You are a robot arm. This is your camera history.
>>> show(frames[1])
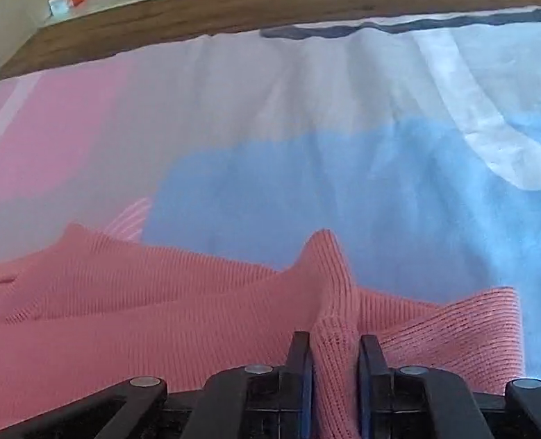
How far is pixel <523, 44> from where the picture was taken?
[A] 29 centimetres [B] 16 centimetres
A
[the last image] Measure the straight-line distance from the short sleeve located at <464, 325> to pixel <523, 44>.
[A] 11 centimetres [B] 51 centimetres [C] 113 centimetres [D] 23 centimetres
D
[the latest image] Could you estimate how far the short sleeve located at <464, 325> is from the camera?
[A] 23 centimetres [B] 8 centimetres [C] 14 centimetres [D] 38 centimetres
C
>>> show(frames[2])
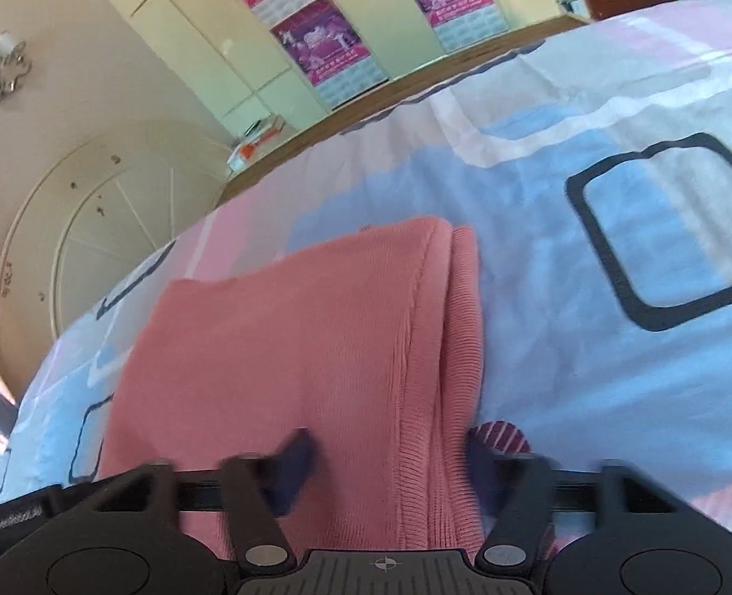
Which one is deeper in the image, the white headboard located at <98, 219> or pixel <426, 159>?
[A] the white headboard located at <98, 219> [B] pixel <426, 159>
A
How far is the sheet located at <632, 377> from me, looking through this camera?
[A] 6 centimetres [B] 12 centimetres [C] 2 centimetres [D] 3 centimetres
B
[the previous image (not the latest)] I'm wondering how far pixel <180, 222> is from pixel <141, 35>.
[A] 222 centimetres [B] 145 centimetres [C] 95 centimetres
B
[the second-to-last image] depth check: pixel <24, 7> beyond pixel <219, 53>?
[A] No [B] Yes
B
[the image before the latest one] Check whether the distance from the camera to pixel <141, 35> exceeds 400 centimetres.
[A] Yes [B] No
B
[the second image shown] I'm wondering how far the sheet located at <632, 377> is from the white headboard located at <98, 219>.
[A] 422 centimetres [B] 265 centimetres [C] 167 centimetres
C
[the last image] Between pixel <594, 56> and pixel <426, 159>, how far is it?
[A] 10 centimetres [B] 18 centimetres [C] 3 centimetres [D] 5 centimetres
B
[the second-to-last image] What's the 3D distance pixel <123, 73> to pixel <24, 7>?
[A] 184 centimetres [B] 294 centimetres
A
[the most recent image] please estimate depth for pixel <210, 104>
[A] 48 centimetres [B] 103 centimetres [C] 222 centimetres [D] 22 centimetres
C
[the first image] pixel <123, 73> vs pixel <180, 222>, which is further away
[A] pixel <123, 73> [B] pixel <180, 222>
A
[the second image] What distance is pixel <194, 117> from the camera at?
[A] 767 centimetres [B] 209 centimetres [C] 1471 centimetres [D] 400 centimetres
B
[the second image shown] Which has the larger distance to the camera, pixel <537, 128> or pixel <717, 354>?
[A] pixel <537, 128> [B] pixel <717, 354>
A
